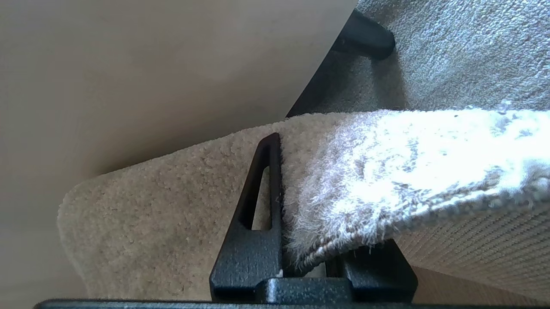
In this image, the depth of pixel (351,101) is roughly 36.3 cm.
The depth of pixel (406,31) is 30.5 cm.
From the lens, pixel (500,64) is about 25.0 cm away.
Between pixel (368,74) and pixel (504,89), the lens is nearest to pixel (504,89).
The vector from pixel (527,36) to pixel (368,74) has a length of 14.9 cm.
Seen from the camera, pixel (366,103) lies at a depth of 35.1 cm.
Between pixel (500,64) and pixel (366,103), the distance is 13.7 cm.
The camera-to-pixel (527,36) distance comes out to 23.5 cm.
